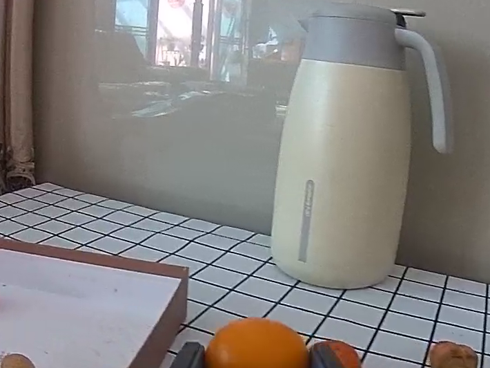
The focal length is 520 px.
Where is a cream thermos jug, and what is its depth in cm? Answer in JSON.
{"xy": [344, 155], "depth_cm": 46.1}
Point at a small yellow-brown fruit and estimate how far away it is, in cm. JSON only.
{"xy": [451, 361], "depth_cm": 34.3}
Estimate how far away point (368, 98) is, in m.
0.448
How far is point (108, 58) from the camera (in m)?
0.715
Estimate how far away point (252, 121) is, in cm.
64.4
